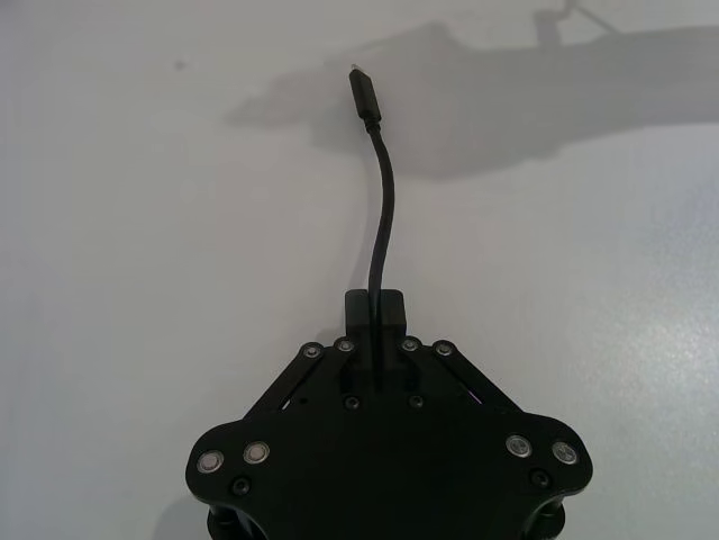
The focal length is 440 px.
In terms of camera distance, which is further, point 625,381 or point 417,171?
point 417,171

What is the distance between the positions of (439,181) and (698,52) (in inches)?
6.12

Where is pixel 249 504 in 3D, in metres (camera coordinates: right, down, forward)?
(-0.023, 0.049, 0.093)

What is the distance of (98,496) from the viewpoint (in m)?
0.178

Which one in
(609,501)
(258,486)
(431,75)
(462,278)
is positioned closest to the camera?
(258,486)

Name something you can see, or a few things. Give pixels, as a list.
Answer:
- cord (384, 225)

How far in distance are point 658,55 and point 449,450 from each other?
247 millimetres

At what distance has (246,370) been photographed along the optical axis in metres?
0.198

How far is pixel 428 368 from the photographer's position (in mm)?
145

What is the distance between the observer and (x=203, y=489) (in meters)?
0.097

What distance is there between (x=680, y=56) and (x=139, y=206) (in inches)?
11.85

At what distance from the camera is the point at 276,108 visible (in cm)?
25.7

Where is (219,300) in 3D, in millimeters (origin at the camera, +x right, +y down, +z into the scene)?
(-68, 14, 216)

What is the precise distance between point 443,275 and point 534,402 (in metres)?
0.065

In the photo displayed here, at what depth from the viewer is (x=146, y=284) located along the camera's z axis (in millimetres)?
224

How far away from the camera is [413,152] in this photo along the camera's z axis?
0.768ft

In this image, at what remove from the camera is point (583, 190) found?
209 mm

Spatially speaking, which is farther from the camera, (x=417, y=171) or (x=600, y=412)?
(x=417, y=171)
